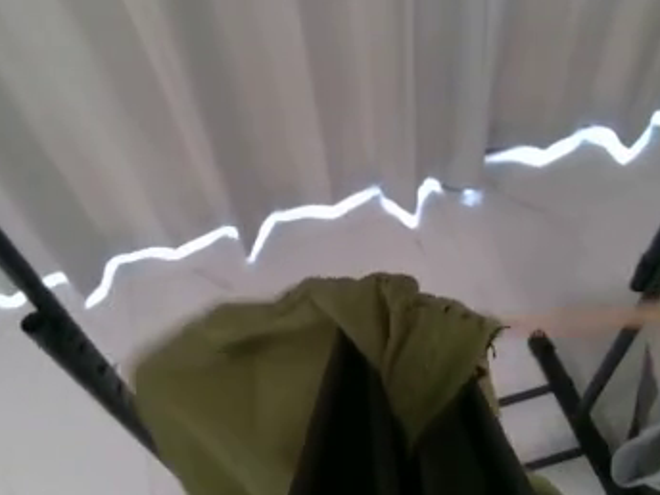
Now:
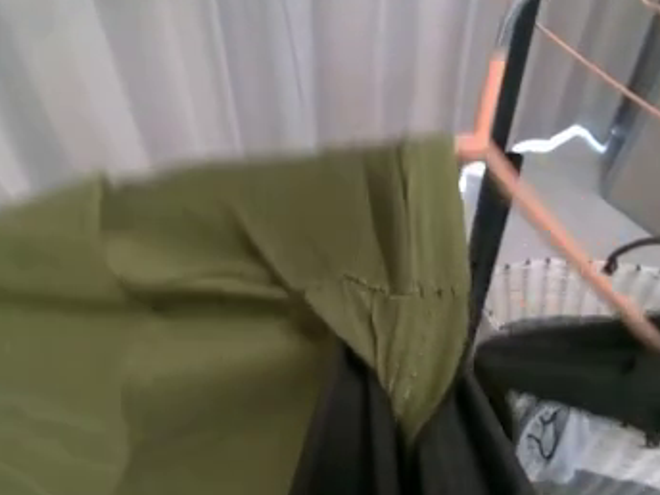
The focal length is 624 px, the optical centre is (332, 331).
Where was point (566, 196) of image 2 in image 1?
out of view
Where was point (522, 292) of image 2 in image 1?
out of view
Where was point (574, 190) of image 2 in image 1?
out of view
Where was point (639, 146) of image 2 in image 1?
out of view
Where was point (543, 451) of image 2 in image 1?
out of view
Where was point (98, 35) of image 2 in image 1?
out of view
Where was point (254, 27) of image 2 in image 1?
out of view
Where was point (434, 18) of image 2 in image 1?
out of view
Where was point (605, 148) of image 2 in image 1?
out of view
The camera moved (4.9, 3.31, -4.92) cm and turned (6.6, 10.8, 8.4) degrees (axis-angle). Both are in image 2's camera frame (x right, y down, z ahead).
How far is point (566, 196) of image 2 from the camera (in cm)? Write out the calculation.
In image 1: out of view, so can't triangulate
Depth ≈ 182.4 cm
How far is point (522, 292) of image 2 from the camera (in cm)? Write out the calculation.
In image 1: out of view, so can't triangulate
Depth ≈ 110.9 cm
